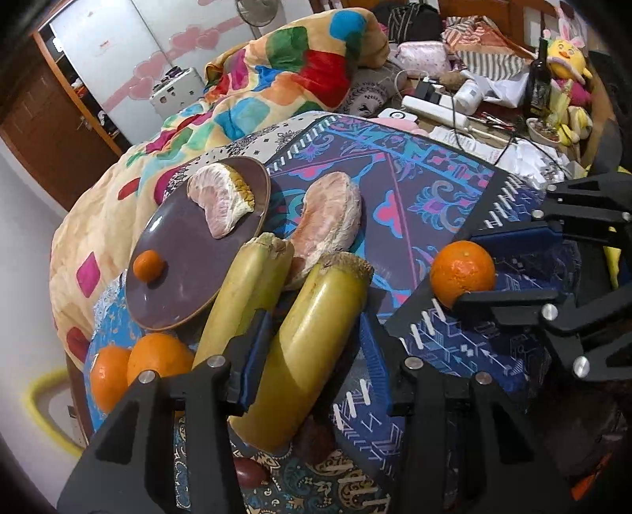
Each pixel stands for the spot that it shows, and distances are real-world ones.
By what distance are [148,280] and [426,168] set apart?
0.900 ft

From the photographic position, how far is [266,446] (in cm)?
8.4

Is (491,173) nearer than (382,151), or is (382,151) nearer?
(491,173)

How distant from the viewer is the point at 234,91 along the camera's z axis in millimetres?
681

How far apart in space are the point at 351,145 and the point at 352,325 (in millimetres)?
174

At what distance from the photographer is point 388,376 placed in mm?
72

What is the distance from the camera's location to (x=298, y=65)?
496 mm

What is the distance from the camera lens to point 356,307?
0.377ft

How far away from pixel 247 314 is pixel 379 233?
3.89 inches

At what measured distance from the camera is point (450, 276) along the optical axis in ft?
0.339

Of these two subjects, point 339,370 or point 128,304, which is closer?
point 339,370

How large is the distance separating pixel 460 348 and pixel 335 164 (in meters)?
0.178

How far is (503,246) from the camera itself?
0.339 ft

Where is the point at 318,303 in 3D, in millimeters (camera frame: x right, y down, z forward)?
(1, 22, 110)

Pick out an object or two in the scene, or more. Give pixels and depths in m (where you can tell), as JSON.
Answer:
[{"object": "small orange", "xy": [148, 265], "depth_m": 0.194}, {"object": "bottle", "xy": [539, 83]}, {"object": "peeled pomelo segment", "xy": [221, 197], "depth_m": 0.202}, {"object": "power strip", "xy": [435, 109], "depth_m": 0.456}, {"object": "brown plate", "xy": [189, 277], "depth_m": 0.194}, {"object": "dark red fruit", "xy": [252, 470]}]

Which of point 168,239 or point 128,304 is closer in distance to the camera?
point 128,304

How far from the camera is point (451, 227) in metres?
0.143

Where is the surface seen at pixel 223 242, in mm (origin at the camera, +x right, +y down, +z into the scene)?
(-79, -11, 196)
